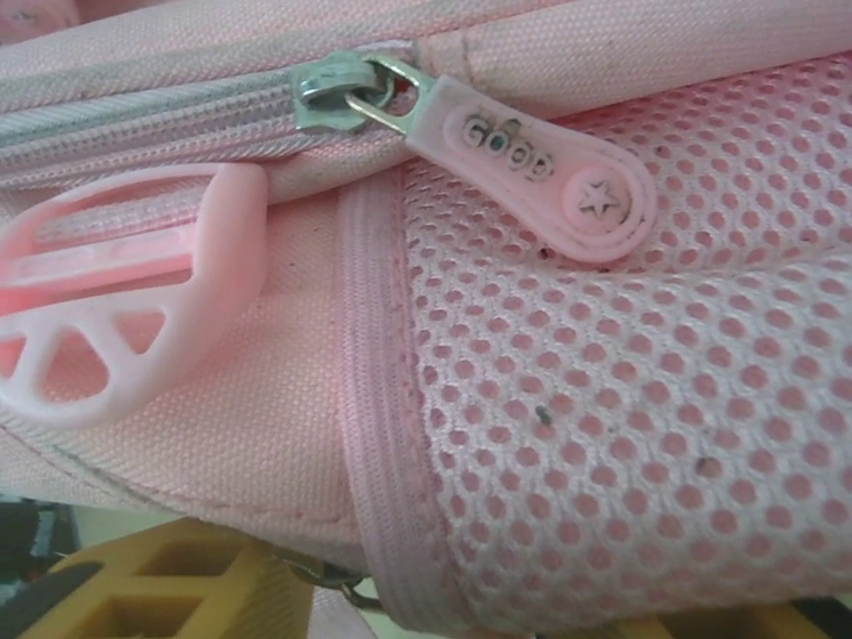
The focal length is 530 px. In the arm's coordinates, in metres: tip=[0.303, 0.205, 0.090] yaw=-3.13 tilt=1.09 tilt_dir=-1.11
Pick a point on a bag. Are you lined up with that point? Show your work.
Bag: pixel (549, 409)
Spot straight below the gripper: (426, 505)
Gap right in the image: about 0.033 m
Gap up in the image: about 0.008 m
Image right, in the arm's axes = (cos(yaw), sin(yaw)) = (cos(-3.13), sin(-3.13)) = (-1.000, -0.012)
Image up, in the arm's axes = (-sin(yaw), cos(yaw)) = (0.012, -1.000)
Move = gap right * image right + gap up * image up = 0.033 * (-1.000, -0.012) + 0.008 * (0.012, -1.000) = (-0.033, -0.008) m
Target = tip + move = (0.303, 0.205) + (-0.033, -0.008) = (0.270, 0.197) m
Distance to move = sqrt((-0.033)^2 + (-0.008)^2) = 0.034 m
Lined up (within 0.02 m)? 0.034 >= 0.02, so no
